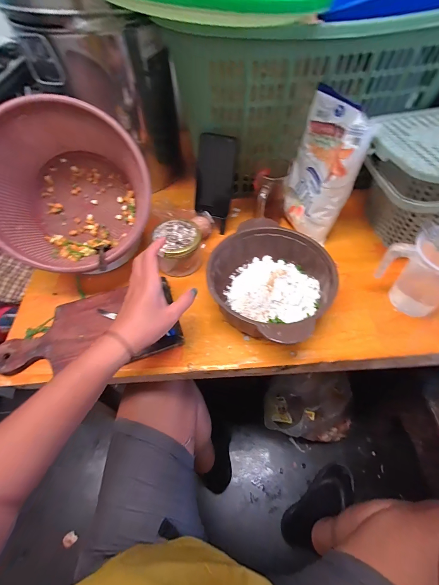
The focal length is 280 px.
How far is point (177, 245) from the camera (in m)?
0.504
